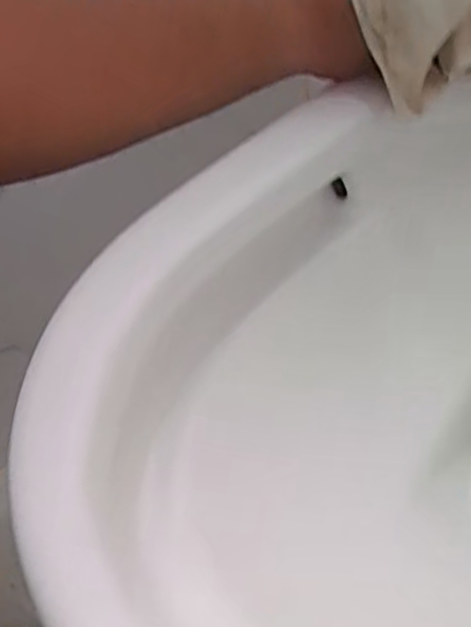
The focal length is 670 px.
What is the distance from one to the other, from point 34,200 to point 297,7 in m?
0.406

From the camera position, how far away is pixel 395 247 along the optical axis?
42.0 cm

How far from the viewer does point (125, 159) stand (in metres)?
0.637

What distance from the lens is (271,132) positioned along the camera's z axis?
370 mm

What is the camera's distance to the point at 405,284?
1.415 ft

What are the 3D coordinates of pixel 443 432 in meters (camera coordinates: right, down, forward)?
(0.151, 0.086, 0.467)

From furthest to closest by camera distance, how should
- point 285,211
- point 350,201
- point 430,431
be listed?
point 430,431
point 350,201
point 285,211

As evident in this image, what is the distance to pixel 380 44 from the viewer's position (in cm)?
34.2

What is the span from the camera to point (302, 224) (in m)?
0.375

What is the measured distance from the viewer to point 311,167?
359 mm

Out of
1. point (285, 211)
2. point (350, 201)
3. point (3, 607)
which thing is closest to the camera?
point (285, 211)

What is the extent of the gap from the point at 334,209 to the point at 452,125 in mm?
80

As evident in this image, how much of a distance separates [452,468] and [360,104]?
0.836 ft

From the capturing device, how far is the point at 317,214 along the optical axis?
14.96 inches

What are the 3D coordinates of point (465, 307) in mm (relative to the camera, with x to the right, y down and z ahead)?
(154, -4, 437)

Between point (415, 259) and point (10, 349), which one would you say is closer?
point (415, 259)

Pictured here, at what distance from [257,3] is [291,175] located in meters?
0.084

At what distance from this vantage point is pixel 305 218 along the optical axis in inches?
14.72

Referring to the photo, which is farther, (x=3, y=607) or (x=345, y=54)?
(x=3, y=607)

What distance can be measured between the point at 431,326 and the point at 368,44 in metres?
0.187

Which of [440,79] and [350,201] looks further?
[350,201]

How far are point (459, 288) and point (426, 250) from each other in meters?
0.036

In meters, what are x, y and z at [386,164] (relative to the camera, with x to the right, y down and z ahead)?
(0.087, -0.084, 0.387)
